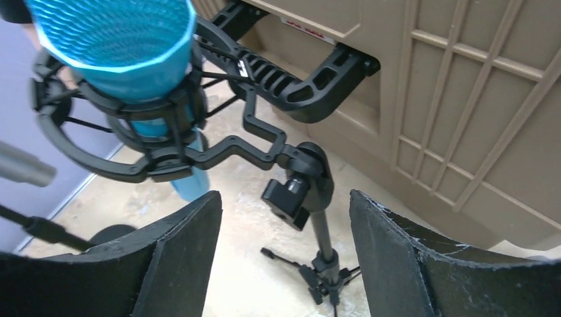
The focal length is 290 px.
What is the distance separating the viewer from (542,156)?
0.129 metres

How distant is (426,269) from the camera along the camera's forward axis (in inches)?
2.72

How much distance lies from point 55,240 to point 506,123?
18.47 inches

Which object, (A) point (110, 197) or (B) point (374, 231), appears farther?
(A) point (110, 197)

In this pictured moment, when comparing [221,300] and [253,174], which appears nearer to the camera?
[221,300]

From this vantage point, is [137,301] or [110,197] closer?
[137,301]

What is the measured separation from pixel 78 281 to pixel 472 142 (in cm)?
17.5

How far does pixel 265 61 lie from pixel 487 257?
0.174 metres

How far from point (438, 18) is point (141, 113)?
5.00 inches

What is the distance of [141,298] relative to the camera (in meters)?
0.068

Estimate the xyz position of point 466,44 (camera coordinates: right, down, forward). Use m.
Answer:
(0.074, -0.048, 0.116)

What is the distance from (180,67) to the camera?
4.32 inches

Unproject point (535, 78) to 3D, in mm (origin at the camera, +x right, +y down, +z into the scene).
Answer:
(92, -31, 105)

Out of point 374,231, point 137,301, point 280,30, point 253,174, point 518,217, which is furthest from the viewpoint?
point 253,174

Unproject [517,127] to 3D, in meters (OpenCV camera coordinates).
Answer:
(0.103, -0.016, 0.127)

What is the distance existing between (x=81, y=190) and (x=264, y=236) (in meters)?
0.389

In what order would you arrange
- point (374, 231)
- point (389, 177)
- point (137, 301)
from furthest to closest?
point (389, 177) → point (374, 231) → point (137, 301)

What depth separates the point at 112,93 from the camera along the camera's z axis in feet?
0.357

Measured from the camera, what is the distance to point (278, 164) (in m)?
0.133

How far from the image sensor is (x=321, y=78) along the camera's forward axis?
7.07 inches

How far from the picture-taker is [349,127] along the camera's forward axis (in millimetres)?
250

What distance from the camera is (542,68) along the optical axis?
0.333ft
